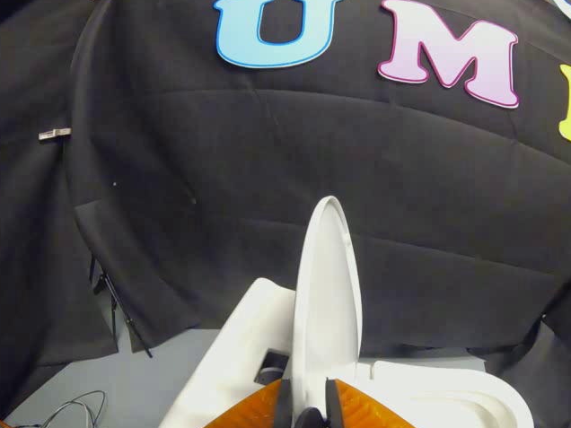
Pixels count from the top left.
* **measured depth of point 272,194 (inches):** 29.3
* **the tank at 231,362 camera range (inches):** 12.4
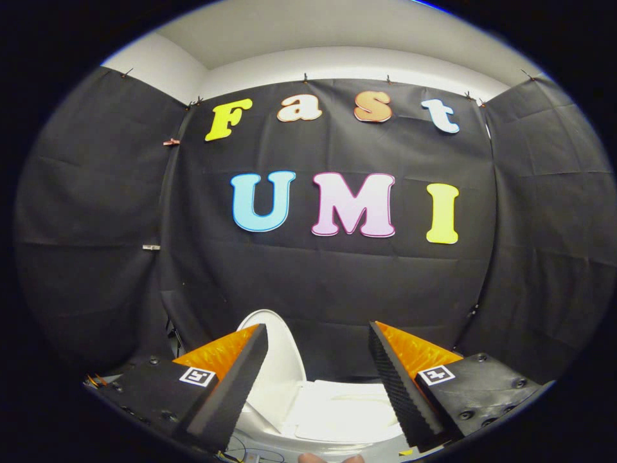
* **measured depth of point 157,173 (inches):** 37.1
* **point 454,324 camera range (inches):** 29.7
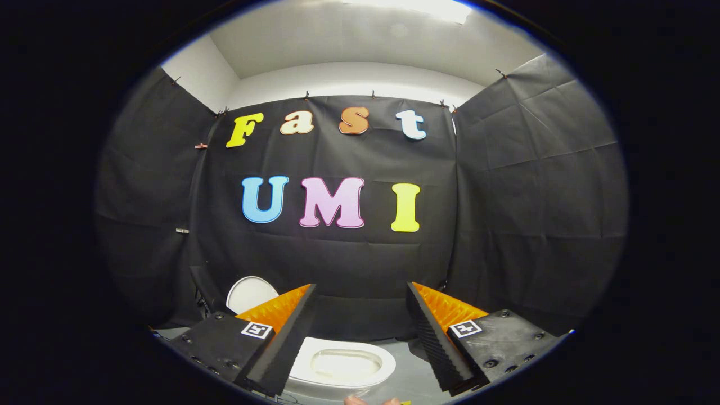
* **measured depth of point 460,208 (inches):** 39.5
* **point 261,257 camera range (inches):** 36.2
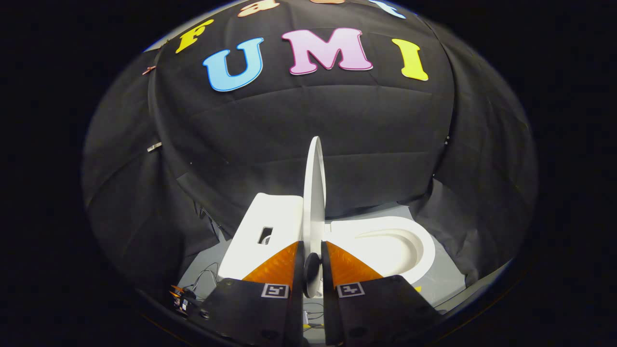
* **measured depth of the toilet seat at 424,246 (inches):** 17.1
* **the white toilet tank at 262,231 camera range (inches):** 15.9
